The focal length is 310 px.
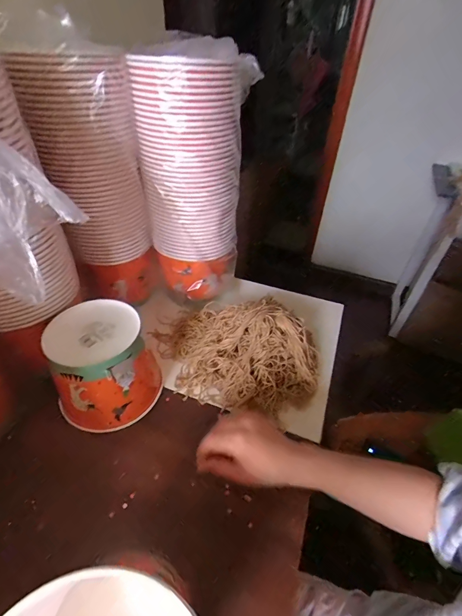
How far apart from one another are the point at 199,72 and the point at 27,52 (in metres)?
0.20

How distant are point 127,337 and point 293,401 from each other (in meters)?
0.28

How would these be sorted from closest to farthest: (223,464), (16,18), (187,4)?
(223,464) < (16,18) < (187,4)

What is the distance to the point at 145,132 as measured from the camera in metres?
0.47

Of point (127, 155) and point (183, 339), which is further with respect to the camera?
point (183, 339)

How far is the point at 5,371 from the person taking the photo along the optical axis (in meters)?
0.46

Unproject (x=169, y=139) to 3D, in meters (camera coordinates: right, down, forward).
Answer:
(-0.089, -0.242, 0.453)

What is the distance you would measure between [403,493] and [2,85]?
1.997 ft

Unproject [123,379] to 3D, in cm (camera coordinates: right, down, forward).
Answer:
(-14.9, 9.9, 43.6)

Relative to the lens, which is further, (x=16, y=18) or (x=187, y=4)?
(x=187, y=4)

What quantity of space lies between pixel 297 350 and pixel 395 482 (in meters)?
0.22

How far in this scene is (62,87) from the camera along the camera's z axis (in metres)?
0.40

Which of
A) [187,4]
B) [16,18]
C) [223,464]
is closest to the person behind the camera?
[223,464]

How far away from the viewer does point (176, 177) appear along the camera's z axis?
487mm

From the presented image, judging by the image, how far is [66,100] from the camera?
16.12 inches

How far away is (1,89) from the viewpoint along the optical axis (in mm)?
323

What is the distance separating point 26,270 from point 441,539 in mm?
505

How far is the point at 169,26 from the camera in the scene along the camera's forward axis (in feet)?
2.36

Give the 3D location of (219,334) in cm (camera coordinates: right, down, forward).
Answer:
(-2.2, 4.8, 57.0)

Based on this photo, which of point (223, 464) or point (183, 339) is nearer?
point (223, 464)

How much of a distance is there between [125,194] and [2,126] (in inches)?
7.94

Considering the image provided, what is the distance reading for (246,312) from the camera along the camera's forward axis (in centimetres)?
56.6

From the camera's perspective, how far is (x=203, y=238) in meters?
0.55
